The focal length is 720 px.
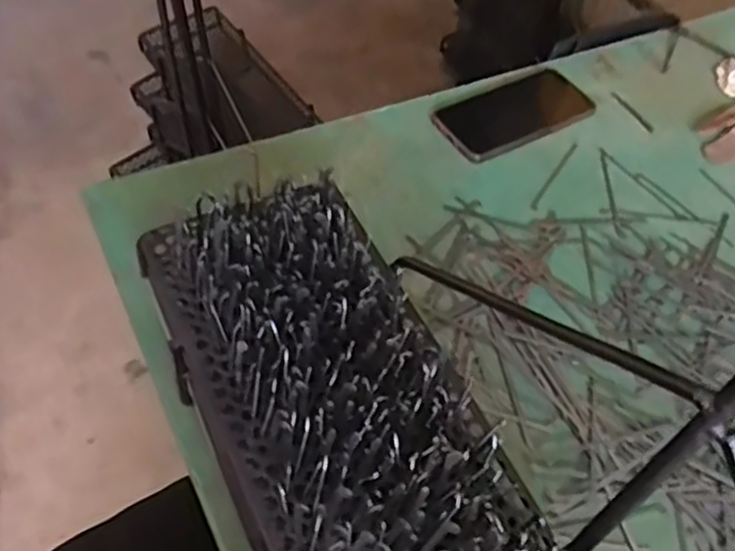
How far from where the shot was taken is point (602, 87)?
780 millimetres

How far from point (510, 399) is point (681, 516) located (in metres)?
0.14

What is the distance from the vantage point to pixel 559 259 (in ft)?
2.05

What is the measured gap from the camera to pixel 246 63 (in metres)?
1.29

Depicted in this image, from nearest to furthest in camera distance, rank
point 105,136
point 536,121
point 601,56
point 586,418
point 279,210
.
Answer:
1. point 279,210
2. point 586,418
3. point 536,121
4. point 601,56
5. point 105,136

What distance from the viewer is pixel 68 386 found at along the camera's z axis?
1.22 metres

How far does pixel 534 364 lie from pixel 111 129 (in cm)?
129.1

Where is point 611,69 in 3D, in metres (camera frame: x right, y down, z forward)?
(0.270, -0.228, 0.800)

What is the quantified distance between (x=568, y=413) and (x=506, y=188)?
0.23 m

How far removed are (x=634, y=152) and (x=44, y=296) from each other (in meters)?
1.16

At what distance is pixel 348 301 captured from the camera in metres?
0.42

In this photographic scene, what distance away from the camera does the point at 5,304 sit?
1399 millimetres

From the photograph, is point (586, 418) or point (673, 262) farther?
point (673, 262)

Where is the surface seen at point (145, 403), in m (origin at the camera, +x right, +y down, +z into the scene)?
(-0.361, 0.208, 1.174)

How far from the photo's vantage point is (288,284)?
0.42 metres

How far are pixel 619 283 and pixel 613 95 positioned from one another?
261mm

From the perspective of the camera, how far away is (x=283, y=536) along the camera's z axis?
378 millimetres

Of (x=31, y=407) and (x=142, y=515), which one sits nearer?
(x=142, y=515)

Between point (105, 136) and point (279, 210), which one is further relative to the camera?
point (105, 136)

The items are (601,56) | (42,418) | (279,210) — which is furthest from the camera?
(42,418)

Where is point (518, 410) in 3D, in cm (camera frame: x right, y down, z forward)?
(11.0, 9.8, 52.5)

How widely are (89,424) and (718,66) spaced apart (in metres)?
1.03

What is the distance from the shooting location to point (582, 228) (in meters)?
0.65
